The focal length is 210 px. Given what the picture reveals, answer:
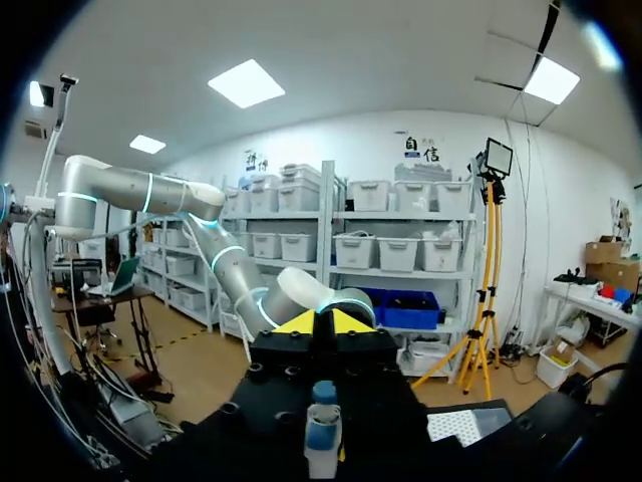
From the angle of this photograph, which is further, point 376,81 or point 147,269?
point 147,269

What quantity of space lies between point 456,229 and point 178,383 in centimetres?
229.1

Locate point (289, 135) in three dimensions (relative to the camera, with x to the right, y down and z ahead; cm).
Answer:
(-45.2, -125.3, 243.0)

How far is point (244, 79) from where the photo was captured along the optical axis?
1.489 m

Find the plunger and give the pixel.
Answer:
[323, 394]

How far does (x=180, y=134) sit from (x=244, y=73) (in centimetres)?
181.5

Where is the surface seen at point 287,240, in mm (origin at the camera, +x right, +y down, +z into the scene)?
(-323, 47, 1782)

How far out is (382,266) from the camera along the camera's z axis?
142.8 centimetres

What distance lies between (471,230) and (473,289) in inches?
24.56

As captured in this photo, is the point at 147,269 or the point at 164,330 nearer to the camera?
the point at 164,330

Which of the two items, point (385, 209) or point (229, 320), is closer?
point (385, 209)

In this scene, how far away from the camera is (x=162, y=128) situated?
6.956ft

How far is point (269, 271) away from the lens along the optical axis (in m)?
2.320

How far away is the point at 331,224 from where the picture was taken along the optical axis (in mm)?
1626

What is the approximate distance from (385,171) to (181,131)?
2929 millimetres

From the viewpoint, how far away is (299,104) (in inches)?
80.35

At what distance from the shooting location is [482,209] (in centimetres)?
116.8

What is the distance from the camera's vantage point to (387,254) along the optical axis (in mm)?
1399
